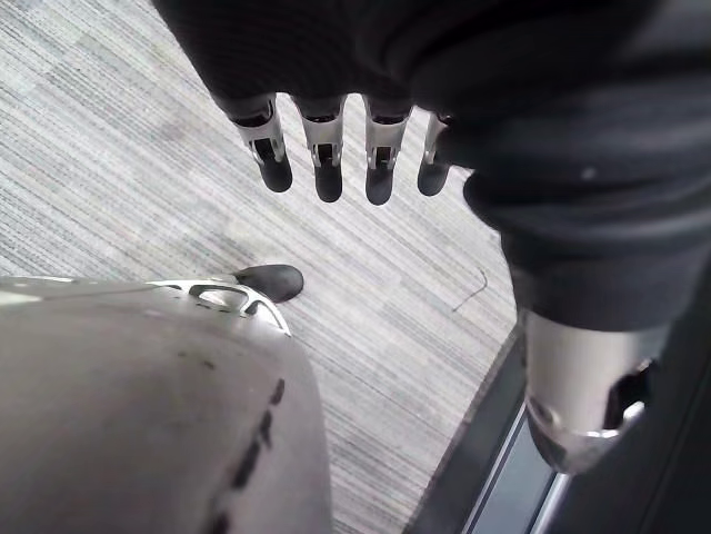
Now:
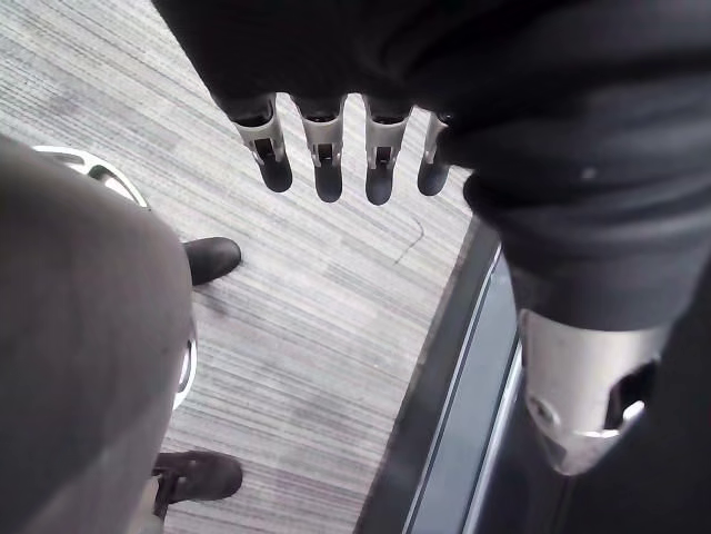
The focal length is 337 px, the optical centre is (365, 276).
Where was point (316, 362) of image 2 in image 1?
[358, 400]
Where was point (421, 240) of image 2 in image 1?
[483, 291]
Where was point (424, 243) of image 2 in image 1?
[487, 294]
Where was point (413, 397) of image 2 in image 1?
[455, 455]
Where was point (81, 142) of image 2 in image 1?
[182, 167]
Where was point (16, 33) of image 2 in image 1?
[142, 65]
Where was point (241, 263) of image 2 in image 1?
[302, 291]
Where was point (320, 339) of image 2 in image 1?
[366, 378]
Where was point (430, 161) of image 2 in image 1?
on the gripper
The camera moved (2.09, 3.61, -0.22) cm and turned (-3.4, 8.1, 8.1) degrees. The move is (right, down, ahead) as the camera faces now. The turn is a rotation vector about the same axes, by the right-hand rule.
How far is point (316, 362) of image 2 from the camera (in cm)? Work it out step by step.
Match in image 1: (358, 400)
Lens distortion: small
With the camera's turn undone = (358, 400) rotated by (3.4, -8.1, -8.1) degrees = (327, 382)
Shift in y = 382 - 362 = 20 px
Pixels from centre = 382 - 276 = 106 px
Depth = (focal length * move down - pixels from centre * move ahead) / shift = (337 * 3.61 - 106 * (-0.22)) / 20 = (1216.57 - (-23.32)) / 20 = 1239.89 / 20 = 62.0 cm
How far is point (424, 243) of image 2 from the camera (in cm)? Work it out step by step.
Match in image 1: (487, 294)
Lens distortion: small
With the camera's turn undone = (487, 294) rotated by (3.4, -8.1, -8.1) degrees = (435, 260)
Shift in y = 260 - 243 = 17 px
Pixels from centre = 260 - 276 = -16 px
Depth = (focal length * move down - pixels from centre * move ahead) / shift = (337 * 3.61 - (-16) * (-0.22)) / 17 = (1216.57 - 3.52) / 17 = 1213.05 / 17 = 71.4 cm
